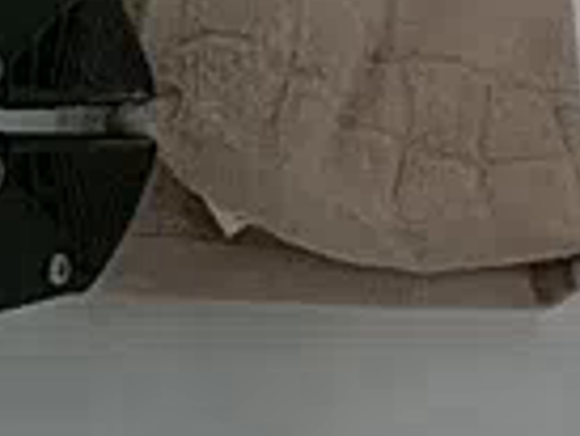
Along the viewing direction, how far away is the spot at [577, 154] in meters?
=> 0.27 metres.
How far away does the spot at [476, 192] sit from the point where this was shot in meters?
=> 0.26 metres.
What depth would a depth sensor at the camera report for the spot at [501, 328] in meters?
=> 0.27 metres.
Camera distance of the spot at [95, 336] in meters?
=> 0.25 metres.
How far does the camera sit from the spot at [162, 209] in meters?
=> 0.26 metres.
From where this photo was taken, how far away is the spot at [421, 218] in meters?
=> 0.26 metres.
